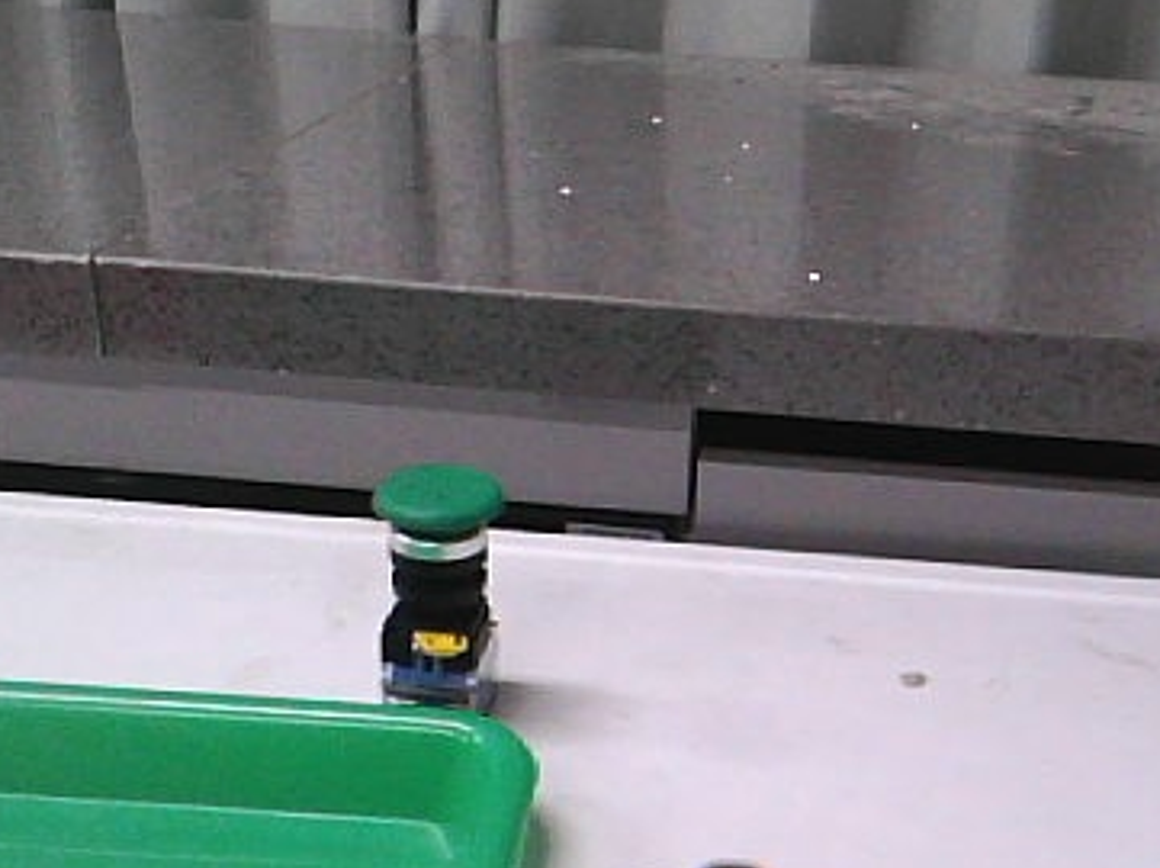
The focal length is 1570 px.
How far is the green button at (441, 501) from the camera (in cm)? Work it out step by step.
Physical size ≈ 3.7 cm
Opposite edges: (374, 501), (502, 501)
Size in pixels = 502 - 374 = 128 px
Depth = focal length × physical size / size in pixels = 1570 × 3.7 / 128 = 45.4 cm
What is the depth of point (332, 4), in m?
1.130
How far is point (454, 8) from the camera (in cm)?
112.6
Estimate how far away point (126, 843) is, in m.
0.429
